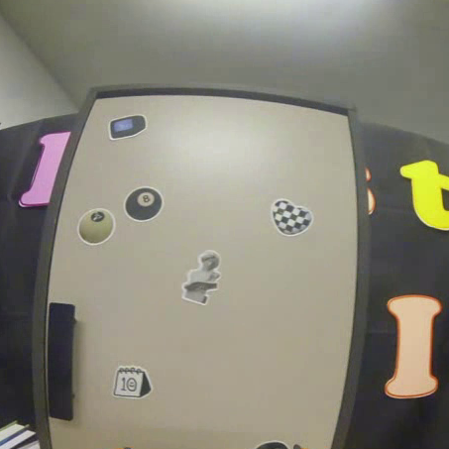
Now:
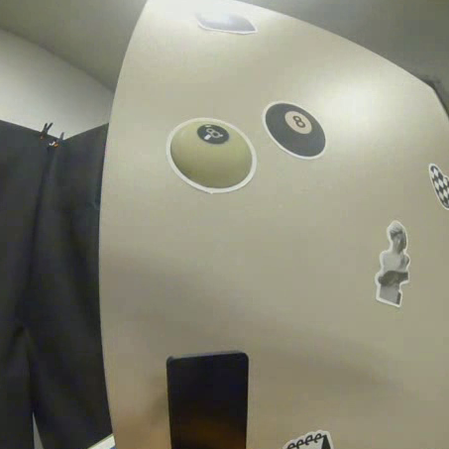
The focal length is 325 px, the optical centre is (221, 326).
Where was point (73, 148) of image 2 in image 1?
[5, 141]
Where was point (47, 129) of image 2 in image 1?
out of view
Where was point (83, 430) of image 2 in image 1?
out of view
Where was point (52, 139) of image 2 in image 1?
out of view
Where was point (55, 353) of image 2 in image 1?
out of view
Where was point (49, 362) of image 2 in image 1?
out of view
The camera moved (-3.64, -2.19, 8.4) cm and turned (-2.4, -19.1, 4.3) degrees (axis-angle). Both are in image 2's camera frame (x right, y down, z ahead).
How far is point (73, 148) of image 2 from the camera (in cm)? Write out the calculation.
Same point in image 1: (5, 141)
Lens distortion: too large to triangulate
Depth by eye: about 93.7 cm
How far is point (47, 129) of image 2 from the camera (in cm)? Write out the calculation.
Same point in image 1: out of view, so can't triangulate
Depth by eye: about 100.5 cm
